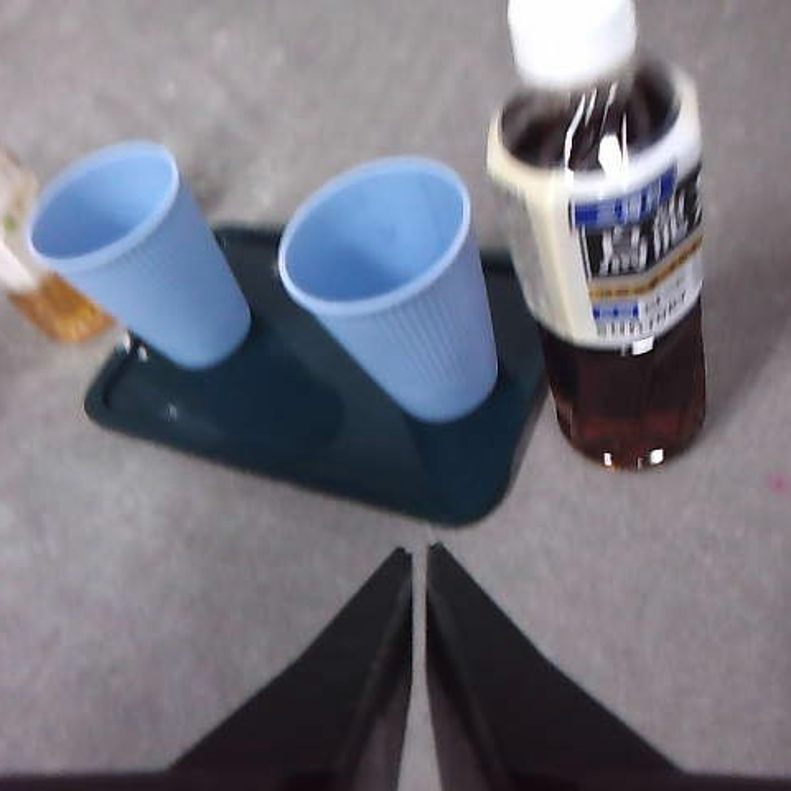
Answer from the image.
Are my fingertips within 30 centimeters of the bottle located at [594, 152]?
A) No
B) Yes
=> B) Yes
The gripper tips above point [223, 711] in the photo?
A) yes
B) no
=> A) yes
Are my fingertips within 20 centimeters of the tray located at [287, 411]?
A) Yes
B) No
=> B) No
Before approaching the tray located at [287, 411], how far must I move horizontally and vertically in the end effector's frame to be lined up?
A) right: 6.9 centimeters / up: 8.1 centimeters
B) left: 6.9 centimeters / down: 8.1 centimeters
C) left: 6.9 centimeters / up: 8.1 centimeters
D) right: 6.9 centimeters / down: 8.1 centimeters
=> B) left: 6.9 centimeters / down: 8.1 centimeters
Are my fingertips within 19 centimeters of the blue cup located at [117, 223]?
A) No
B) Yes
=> A) No
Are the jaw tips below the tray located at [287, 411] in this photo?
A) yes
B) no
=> A) yes
